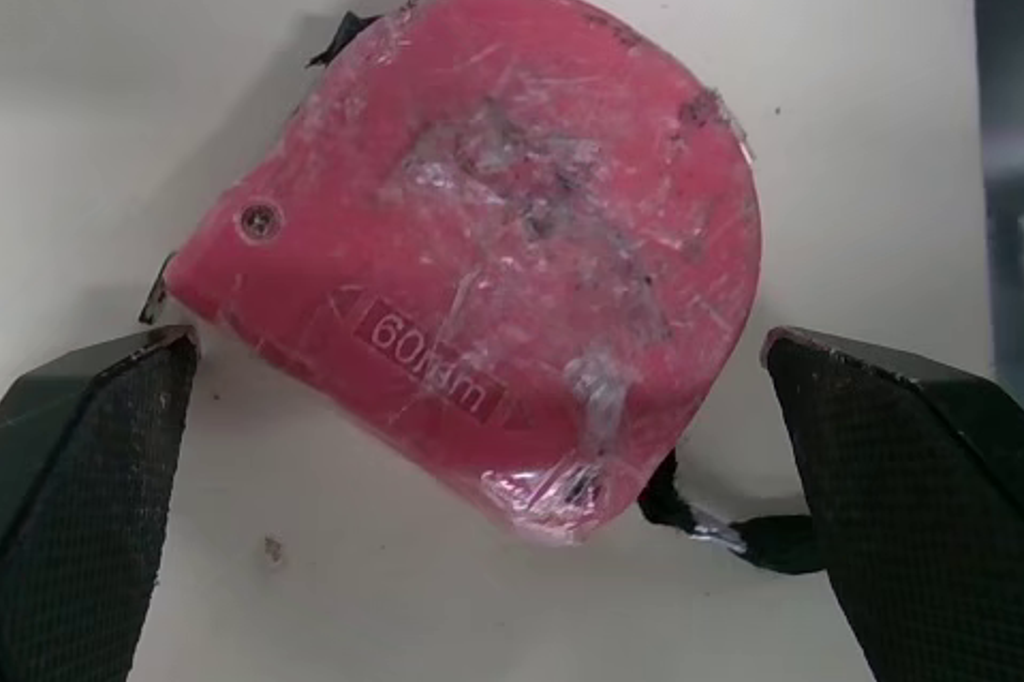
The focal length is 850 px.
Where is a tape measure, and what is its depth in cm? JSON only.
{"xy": [486, 238], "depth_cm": 8.6}
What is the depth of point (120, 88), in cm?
10.2
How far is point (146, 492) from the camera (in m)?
0.085
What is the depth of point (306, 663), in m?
0.097
